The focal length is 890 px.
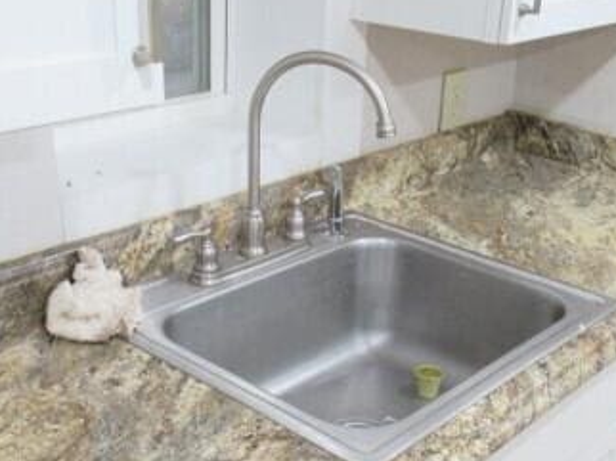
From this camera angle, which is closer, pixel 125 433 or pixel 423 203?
pixel 125 433

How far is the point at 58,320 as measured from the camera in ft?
3.84

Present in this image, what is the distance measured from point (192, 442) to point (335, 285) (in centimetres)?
60

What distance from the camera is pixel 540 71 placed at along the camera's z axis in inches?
80.0

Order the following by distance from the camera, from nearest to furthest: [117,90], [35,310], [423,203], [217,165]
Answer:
1. [117,90]
2. [35,310]
3. [217,165]
4. [423,203]

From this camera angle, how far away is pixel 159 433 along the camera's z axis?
38.9 inches

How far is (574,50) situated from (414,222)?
0.63m

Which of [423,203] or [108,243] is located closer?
[108,243]

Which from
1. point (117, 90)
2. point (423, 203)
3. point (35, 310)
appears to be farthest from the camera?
point (423, 203)

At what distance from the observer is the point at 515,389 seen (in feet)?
3.61

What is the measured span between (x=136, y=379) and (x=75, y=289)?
17 cm

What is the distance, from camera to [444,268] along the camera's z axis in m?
1.52

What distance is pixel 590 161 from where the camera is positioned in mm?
1979

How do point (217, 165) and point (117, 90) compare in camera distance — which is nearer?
point (117, 90)

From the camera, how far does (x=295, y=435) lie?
3.24ft

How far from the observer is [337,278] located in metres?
1.53

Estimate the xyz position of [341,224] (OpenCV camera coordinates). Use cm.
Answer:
(6, -1, 157)

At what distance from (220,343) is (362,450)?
45cm

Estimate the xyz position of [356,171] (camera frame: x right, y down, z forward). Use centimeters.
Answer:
(9, -11, 167)

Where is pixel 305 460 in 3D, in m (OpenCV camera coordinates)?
(0.00, 0.25, 0.95)

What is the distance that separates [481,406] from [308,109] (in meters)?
0.72

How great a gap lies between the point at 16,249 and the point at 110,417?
0.31 metres

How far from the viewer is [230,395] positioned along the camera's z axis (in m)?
1.06
